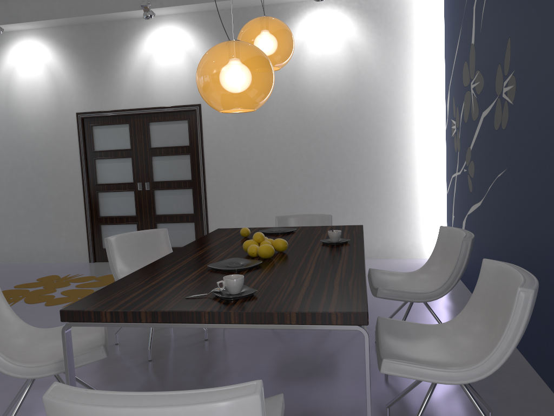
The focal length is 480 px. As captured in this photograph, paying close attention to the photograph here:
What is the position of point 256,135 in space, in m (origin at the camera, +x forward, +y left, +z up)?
(6.11, 0.27, 0.92)

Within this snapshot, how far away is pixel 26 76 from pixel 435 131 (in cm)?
546

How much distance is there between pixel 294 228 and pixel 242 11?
144 inches

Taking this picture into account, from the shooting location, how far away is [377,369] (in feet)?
9.60

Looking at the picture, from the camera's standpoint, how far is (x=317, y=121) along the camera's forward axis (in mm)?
5956

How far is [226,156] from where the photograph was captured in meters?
6.20

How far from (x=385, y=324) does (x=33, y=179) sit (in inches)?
236

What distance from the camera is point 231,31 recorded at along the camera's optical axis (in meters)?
6.02

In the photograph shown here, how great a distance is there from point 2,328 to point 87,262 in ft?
15.1

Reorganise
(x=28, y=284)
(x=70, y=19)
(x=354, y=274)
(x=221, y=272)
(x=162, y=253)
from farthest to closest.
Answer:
(x=70, y=19) → (x=28, y=284) → (x=162, y=253) → (x=221, y=272) → (x=354, y=274)

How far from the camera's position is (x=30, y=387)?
2.18m

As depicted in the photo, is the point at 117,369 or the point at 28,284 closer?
the point at 117,369

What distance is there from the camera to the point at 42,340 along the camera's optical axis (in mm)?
2364

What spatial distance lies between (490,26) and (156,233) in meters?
2.94

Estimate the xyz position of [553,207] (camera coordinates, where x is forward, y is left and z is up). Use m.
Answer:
(2.47, -1.42, 0.00)

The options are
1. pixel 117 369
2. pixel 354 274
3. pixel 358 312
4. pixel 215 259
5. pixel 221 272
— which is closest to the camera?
pixel 358 312

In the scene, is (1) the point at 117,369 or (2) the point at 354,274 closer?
(2) the point at 354,274

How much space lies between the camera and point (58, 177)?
6.63m

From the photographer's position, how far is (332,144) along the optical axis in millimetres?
5956

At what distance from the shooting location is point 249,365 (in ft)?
10.0

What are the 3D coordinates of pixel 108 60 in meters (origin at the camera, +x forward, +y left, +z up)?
(6.33, 2.22, 1.94)

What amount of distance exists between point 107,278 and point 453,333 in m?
4.48

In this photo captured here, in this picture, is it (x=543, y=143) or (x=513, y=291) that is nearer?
(x=513, y=291)
